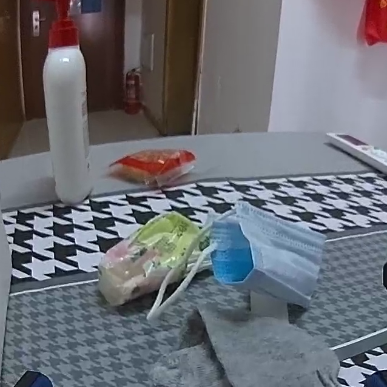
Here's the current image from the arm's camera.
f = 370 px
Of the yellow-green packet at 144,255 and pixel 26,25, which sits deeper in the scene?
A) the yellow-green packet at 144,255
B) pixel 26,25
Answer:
B) pixel 26,25
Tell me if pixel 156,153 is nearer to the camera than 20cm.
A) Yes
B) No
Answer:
B) No
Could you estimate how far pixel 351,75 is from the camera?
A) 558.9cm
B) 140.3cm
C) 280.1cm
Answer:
B) 140.3cm
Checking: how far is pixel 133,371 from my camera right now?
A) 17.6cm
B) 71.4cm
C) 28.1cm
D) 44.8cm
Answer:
A) 17.6cm
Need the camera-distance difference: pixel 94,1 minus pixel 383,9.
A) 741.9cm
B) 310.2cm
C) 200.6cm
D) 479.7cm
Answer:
C) 200.6cm
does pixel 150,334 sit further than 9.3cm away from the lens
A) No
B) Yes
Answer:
B) Yes
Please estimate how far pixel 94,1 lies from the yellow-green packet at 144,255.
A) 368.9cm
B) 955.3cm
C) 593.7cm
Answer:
A) 368.9cm
